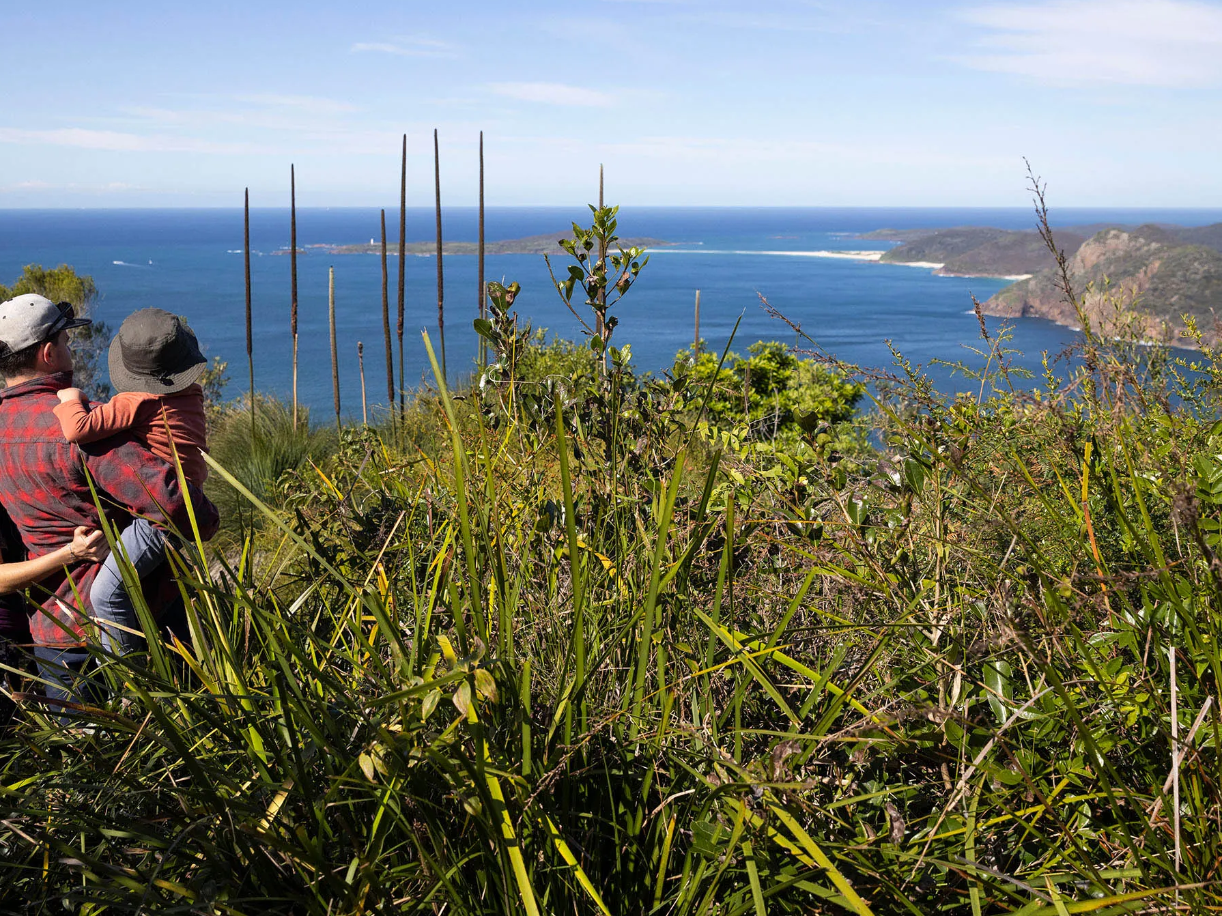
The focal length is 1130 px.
measured depth of the grey baseball cap - 2.93 m
the man distance from viewpoint - 2.77 m
